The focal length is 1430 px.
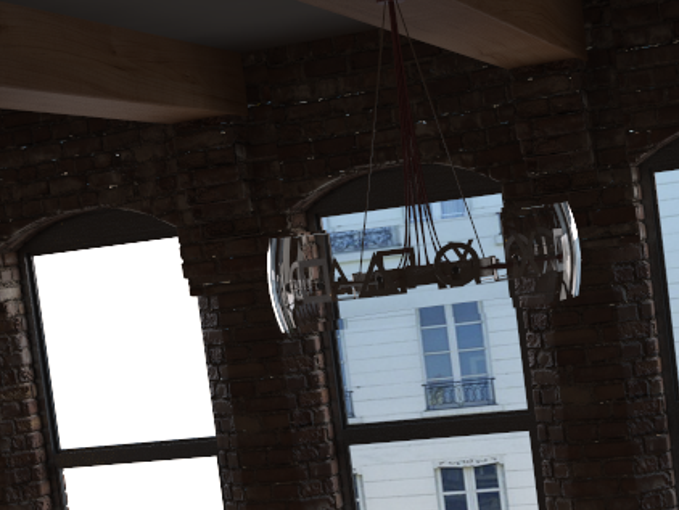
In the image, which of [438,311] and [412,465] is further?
[412,465]

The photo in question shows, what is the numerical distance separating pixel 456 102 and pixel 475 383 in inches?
47.3

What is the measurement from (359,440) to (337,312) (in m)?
2.92

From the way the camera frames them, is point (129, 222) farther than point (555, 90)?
Yes

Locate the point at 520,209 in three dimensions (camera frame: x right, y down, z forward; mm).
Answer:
(431, -107, 3381)

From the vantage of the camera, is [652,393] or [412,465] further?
[412,465]

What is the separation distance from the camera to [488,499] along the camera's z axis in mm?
6033

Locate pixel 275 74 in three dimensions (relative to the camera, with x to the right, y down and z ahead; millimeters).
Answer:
(-263, -753, 6065)

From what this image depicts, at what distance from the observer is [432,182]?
19.8 ft

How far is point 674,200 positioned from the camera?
5.72m

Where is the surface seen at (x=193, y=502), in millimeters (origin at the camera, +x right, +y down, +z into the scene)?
(-666, 1138, 6536)

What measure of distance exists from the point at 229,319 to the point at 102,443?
3.27 ft

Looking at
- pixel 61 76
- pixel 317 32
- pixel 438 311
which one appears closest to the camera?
pixel 438 311

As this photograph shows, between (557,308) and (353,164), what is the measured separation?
104 cm

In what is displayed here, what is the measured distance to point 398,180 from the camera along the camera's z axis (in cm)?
610

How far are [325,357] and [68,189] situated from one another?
4.51 ft

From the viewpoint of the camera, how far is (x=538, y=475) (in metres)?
5.94

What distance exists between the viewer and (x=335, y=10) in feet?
12.4

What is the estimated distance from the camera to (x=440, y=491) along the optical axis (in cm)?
611

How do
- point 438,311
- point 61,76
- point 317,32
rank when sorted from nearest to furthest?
1. point 438,311
2. point 61,76
3. point 317,32

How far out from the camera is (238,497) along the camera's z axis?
629cm

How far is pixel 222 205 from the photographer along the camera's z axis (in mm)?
6082

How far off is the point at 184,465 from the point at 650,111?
8.73 ft
